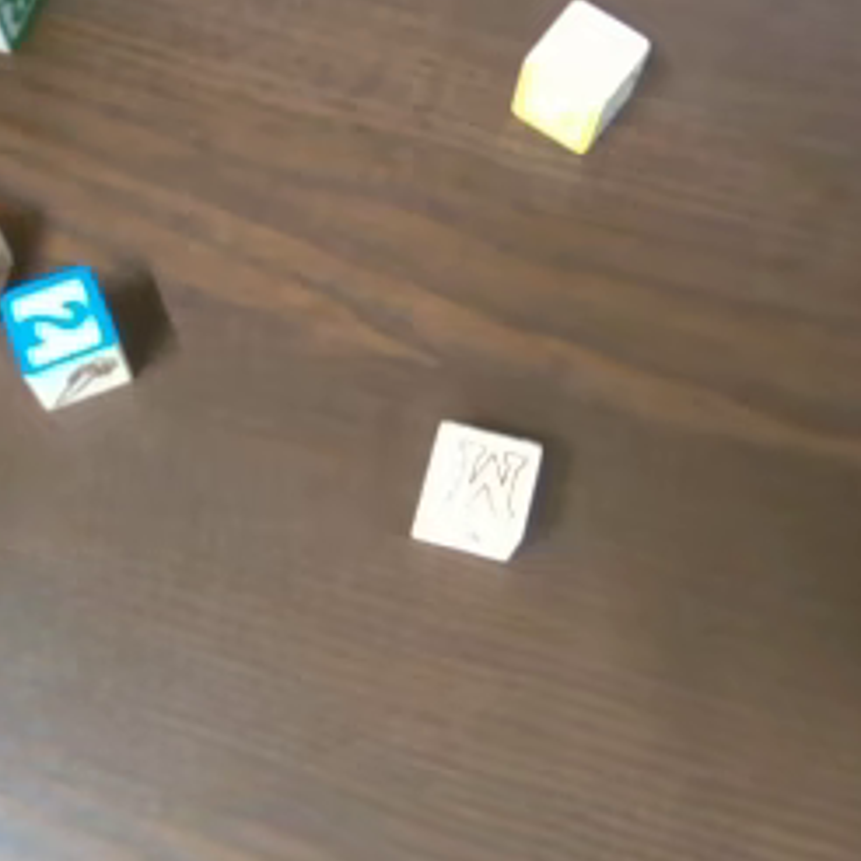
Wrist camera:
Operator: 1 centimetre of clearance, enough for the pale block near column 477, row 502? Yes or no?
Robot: No
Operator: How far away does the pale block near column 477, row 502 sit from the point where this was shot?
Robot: Close to 32.4 centimetres.
